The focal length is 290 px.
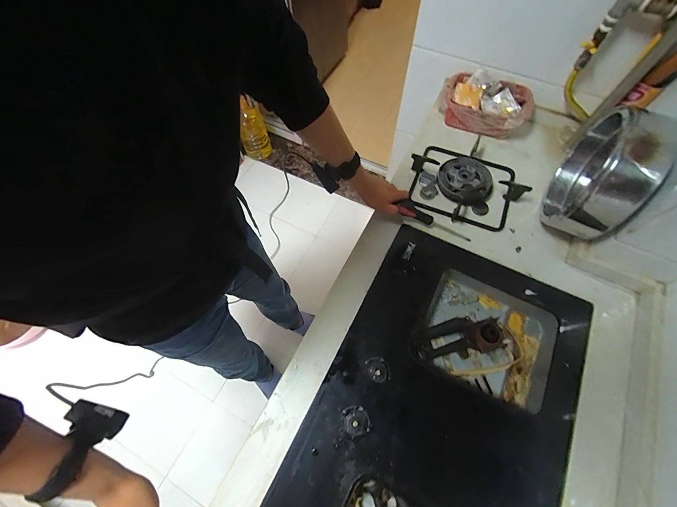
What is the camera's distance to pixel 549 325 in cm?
60.8

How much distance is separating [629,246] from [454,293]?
0.326m

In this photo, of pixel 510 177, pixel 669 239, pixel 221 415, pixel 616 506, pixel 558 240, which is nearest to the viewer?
pixel 616 506

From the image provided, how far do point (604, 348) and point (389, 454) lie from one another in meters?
0.454

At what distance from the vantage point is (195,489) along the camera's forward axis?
3.387ft

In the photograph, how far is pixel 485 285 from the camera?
63.3 centimetres

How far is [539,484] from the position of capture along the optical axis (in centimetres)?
46.1

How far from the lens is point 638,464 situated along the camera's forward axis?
451 millimetres

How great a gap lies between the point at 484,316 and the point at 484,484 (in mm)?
310

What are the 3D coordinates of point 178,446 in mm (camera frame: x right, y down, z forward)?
(-613, 743, 1108)

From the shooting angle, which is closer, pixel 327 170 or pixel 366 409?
pixel 366 409

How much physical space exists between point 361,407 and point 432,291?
10.82 inches

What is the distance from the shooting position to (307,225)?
1.570m

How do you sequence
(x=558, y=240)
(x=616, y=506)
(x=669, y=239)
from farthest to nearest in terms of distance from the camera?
(x=558, y=240) → (x=669, y=239) → (x=616, y=506)

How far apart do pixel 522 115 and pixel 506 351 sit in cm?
56.7

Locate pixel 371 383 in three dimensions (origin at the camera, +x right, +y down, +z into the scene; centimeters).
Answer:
(6.2, 24.4, 54.3)

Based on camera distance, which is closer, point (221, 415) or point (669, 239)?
point (669, 239)

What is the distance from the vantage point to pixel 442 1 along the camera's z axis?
0.721 meters

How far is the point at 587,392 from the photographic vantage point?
51.6cm

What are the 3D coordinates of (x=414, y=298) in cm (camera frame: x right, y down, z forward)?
(16.4, 9.7, 62.0)

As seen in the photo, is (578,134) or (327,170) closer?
(327,170)

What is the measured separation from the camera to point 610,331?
1.848ft

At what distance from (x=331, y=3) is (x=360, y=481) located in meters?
2.185
